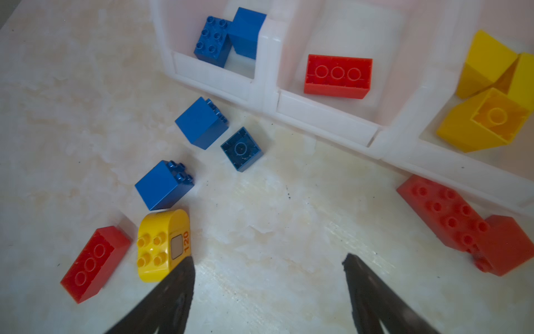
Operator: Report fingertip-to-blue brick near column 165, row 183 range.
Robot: roughly 0.146 m
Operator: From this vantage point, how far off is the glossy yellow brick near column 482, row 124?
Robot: roughly 0.156 m
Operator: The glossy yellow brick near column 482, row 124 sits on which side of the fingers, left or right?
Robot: right
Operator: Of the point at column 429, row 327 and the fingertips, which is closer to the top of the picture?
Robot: the fingertips
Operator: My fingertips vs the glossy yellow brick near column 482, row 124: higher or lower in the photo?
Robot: lower
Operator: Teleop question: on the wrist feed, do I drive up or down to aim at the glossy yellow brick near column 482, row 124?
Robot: up
